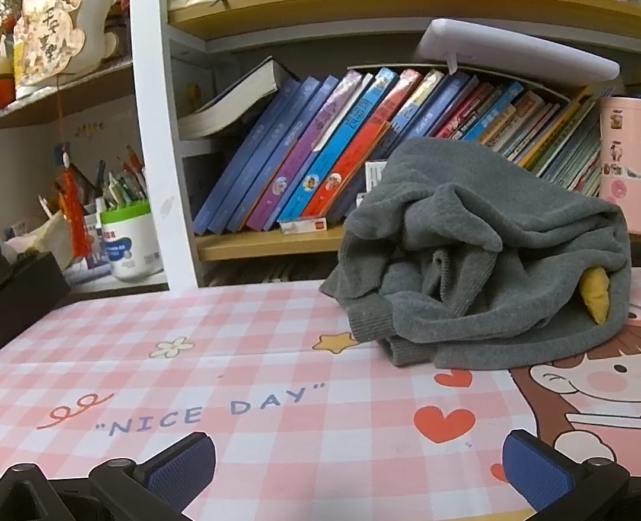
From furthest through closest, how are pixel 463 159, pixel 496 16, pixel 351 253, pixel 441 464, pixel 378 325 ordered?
pixel 496 16 → pixel 463 159 → pixel 351 253 → pixel 378 325 → pixel 441 464

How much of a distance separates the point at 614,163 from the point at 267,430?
460mm

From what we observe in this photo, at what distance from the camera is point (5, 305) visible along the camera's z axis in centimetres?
43.5

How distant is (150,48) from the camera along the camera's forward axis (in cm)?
42.6

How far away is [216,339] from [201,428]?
0.123m

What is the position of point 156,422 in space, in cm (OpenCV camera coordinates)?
(-10.4, 9.7, 24.8)

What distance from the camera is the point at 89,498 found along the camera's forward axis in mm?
77

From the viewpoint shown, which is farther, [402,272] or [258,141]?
[258,141]

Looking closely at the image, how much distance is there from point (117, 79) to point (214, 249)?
325 mm

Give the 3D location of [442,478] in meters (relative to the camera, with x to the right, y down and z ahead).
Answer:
(0.055, 0.099, 0.178)

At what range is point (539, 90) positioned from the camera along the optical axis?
1.563ft

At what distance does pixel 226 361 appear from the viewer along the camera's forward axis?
320 millimetres

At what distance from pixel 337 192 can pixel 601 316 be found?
0.323 metres

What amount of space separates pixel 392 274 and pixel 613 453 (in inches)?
7.80

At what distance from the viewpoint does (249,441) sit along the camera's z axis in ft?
0.735

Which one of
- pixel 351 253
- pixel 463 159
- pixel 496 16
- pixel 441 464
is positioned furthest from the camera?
pixel 496 16

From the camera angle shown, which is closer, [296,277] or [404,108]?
[404,108]

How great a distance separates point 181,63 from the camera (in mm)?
552

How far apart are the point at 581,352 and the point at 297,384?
198 mm

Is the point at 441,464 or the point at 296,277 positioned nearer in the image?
the point at 441,464

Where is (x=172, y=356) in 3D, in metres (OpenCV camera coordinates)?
(-0.121, 0.074, 0.338)

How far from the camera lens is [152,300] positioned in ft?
1.570

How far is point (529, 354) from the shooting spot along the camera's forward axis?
257 millimetres
